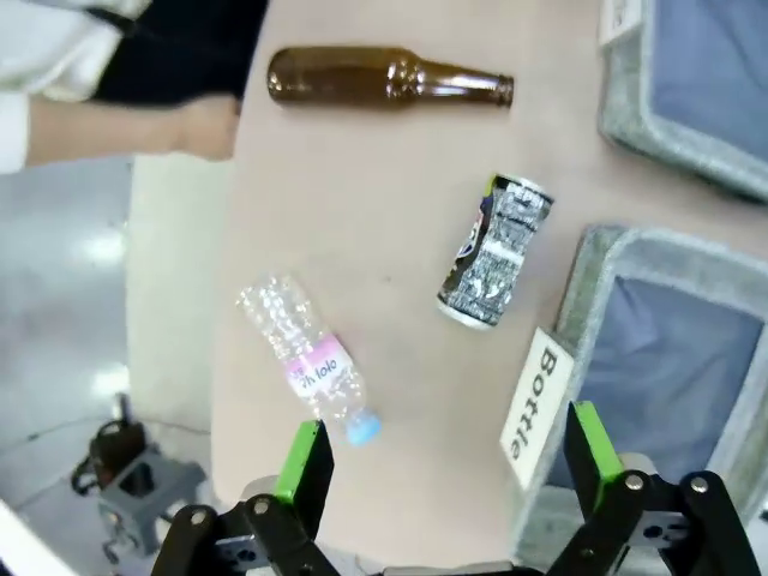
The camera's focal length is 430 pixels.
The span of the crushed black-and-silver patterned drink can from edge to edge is 4.3 centimeters.
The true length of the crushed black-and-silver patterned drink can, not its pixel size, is 10.9 centimeters.
